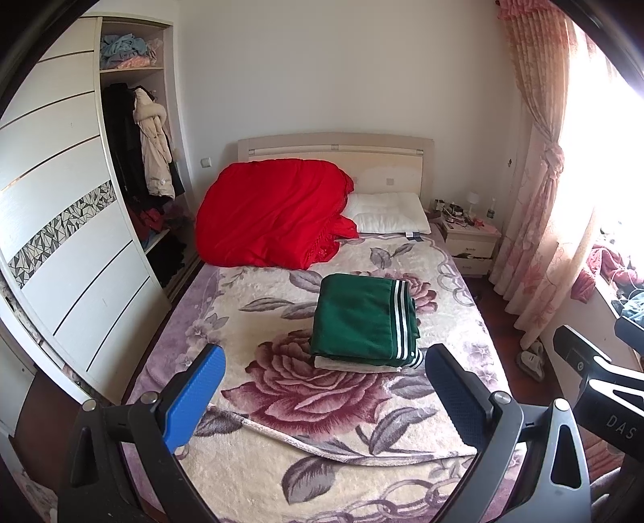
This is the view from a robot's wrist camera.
Q: Can you tell how far the surface at (304, 165) is from the camera?
A: 1.34 m
Q: Range to the surface at (332, 321)?
A: 0.65 m
Q: which is deeper the surface at (322, 344) or the surface at (426, 241)
A: The surface at (426, 241)
Q: The surface at (389, 381) and the surface at (393, 194): which is further from the camera?
A: The surface at (393, 194)
